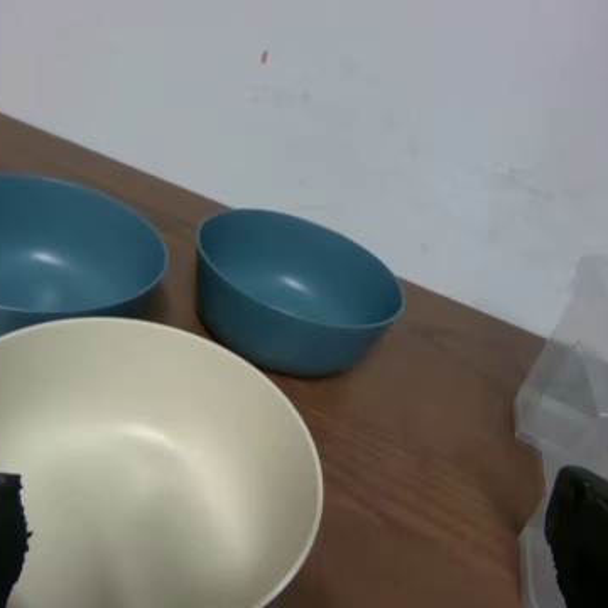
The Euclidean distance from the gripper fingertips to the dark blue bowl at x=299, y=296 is 40.8 cm.
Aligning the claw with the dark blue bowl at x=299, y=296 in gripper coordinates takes 2.2 cm to the right and 14.1 cm down.
